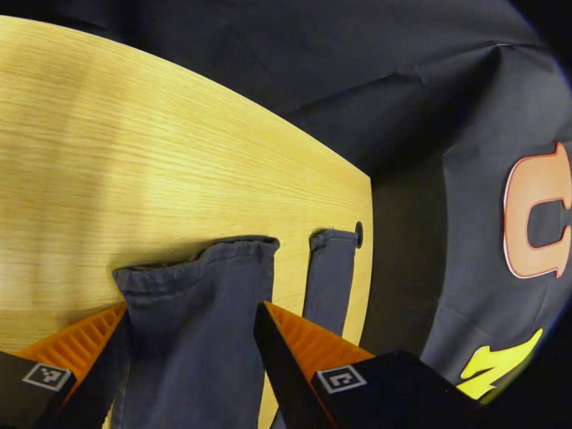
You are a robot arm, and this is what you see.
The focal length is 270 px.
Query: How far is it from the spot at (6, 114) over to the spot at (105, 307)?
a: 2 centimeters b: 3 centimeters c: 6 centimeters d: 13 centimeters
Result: d: 13 centimeters
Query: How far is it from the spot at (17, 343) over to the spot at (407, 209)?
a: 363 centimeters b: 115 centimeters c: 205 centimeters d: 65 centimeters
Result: d: 65 centimeters
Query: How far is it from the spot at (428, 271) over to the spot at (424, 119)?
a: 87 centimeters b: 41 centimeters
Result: b: 41 centimeters
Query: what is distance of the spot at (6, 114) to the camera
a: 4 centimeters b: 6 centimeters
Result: b: 6 centimeters
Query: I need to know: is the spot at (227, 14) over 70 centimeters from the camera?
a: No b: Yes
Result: a: No
